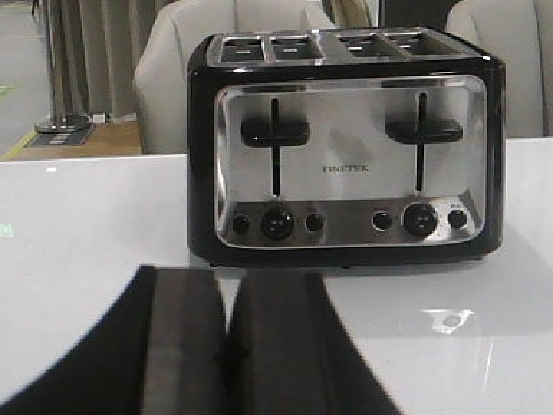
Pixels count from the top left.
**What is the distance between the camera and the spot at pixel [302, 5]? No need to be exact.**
Around 159 centimeters.

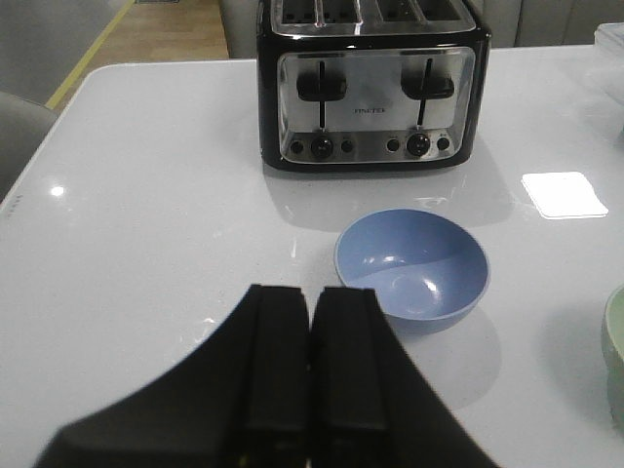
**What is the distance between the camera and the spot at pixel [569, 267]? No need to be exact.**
Around 49 centimeters.

